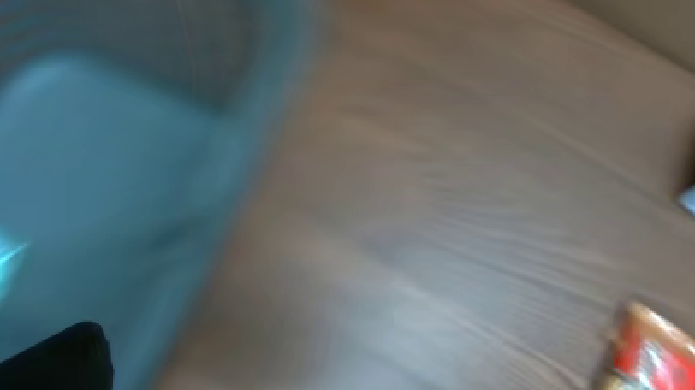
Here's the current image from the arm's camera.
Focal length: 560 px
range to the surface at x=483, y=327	53.0 cm
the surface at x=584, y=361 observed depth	53.1 cm
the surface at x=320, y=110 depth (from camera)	56.6 cm
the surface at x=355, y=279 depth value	53.0 cm
